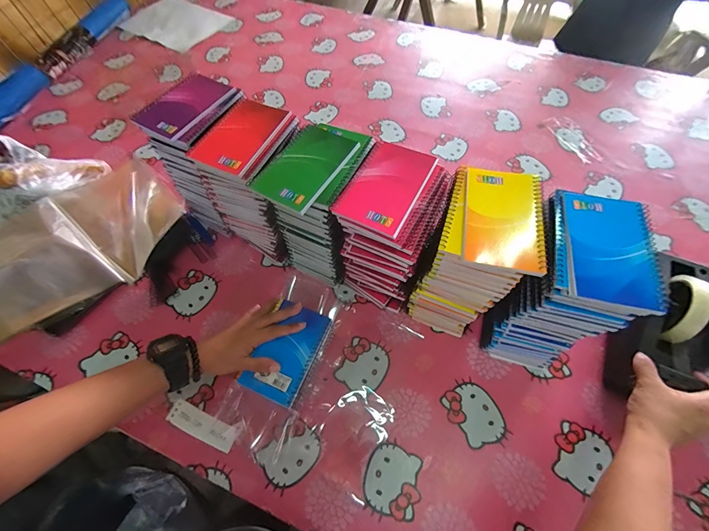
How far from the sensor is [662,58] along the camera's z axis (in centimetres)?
180.8

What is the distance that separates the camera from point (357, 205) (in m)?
0.367

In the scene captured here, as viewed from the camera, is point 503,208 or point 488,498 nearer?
point 503,208

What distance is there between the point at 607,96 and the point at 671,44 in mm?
1702

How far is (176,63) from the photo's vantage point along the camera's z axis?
0.908 meters

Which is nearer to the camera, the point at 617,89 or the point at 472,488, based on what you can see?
the point at 472,488

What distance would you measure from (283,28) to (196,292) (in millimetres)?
901

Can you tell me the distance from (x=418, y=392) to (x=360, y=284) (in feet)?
0.606

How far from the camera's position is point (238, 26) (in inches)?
38.46

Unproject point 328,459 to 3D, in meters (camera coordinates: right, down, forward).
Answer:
(-0.036, 0.265, 0.435)

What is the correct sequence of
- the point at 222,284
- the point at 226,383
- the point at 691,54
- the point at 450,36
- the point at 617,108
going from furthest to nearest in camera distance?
the point at 691,54 → the point at 450,36 → the point at 617,108 → the point at 222,284 → the point at 226,383

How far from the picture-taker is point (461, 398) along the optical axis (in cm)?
46.7

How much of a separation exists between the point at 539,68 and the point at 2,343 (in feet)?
4.233

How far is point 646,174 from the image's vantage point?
26.20 inches

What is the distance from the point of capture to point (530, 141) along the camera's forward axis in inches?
28.20

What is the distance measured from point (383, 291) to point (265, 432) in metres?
0.264

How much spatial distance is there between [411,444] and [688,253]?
612mm

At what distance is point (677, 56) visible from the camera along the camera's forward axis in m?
1.771

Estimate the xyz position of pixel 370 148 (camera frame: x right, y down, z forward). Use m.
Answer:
(0.021, -0.155, 0.421)

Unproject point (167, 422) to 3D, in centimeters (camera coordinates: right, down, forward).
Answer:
(-27.1, 22.8, 46.1)

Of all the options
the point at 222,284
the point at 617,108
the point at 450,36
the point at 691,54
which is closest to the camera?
the point at 222,284

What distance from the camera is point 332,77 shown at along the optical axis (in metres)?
0.841

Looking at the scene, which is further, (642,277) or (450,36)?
(450,36)
